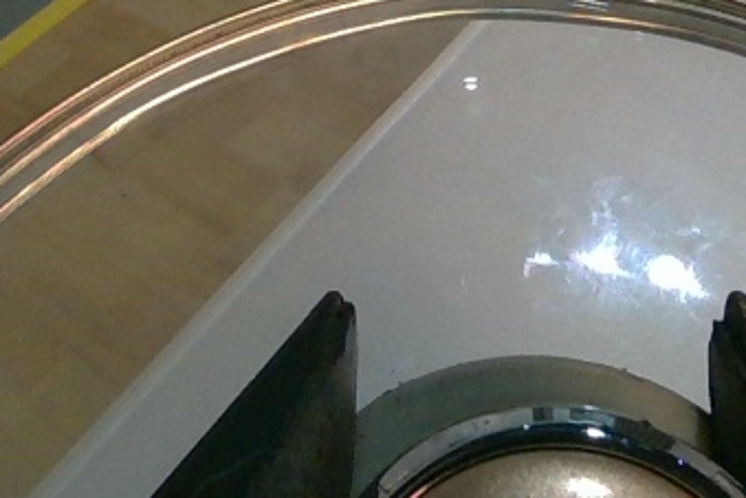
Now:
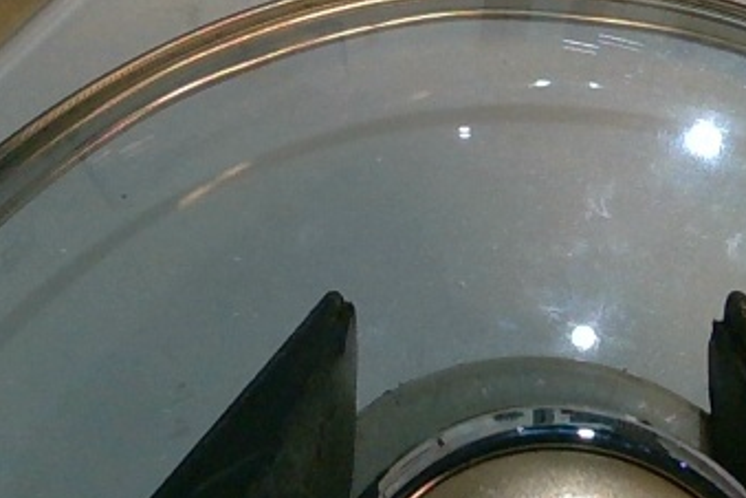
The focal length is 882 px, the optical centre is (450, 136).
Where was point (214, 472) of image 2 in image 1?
on the gripper
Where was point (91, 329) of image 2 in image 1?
out of view
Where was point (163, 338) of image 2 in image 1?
out of view
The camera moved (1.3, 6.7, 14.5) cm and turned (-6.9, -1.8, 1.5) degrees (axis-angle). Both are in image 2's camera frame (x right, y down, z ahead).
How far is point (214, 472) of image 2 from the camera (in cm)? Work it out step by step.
In image 1: it moves with the camera, so can't triangulate
Depth ≈ 7.0 cm
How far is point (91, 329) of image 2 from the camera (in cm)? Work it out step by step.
In image 1: out of view, so can't triangulate
Depth ≈ 16.5 cm
